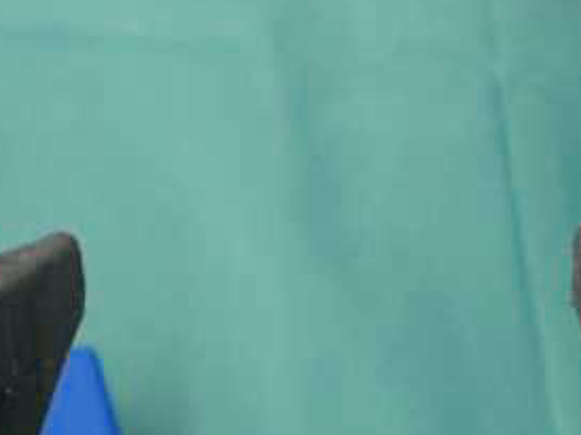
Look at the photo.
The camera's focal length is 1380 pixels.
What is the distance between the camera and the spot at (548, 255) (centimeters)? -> 52.1 cm
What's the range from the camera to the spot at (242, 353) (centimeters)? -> 47.9 cm
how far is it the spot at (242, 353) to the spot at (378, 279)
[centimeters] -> 6.0 cm
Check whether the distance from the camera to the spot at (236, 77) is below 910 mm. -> yes
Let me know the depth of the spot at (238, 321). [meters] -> 0.485 m
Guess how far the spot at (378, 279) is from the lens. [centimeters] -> 50.4 cm
